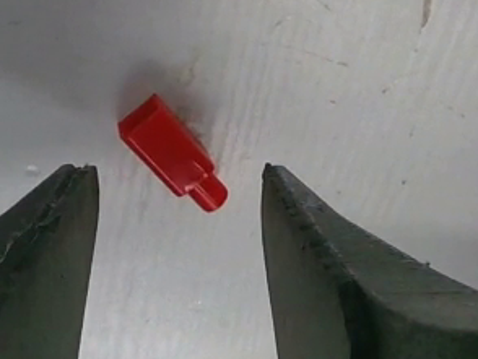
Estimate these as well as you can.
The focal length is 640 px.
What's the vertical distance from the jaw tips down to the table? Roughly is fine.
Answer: 1 in.
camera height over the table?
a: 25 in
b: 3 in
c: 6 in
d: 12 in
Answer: c
